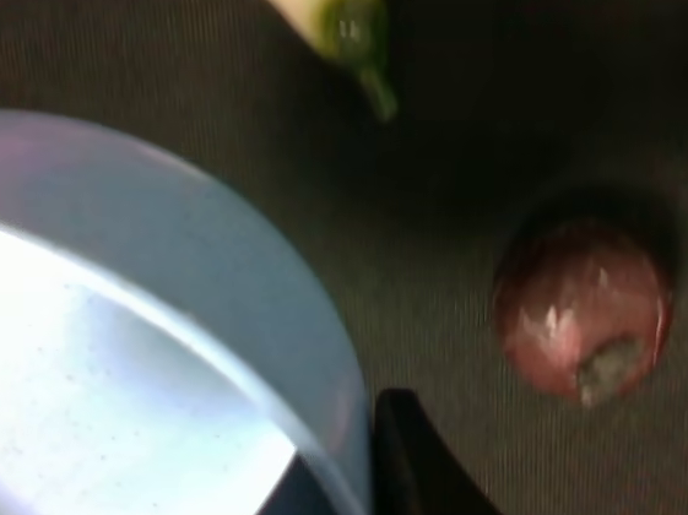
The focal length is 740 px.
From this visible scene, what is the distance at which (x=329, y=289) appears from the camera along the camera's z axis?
28.5 centimetres

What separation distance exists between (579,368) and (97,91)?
7.56 inches

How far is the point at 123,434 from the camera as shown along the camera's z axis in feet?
0.482

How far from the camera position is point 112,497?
15.1 centimetres

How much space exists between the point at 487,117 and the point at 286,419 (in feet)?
0.654

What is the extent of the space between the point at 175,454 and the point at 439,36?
0.172 meters

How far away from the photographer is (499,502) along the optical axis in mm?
302

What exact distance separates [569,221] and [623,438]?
0.089 metres

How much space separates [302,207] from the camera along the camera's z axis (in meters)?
0.277

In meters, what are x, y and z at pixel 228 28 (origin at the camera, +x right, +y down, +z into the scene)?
(-0.040, -0.080, 0.262)

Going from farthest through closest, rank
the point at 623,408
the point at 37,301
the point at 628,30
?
1. the point at 623,408
2. the point at 628,30
3. the point at 37,301

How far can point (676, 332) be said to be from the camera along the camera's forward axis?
0.915 ft

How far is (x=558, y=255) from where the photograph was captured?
235 mm

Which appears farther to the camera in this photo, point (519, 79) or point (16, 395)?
point (519, 79)

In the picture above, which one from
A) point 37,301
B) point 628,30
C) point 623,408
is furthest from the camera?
point 623,408

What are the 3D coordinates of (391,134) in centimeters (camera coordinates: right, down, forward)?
(1.7, -4.4, 26.7)

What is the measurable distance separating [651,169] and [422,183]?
80 millimetres

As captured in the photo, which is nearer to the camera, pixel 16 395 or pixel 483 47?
pixel 16 395

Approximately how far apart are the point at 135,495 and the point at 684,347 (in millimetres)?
212

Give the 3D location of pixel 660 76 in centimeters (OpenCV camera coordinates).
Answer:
(10.7, -6.1, 25.6)

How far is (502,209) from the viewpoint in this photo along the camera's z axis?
27.2 centimetres

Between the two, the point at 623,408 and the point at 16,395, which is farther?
the point at 623,408

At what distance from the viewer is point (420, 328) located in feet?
0.938
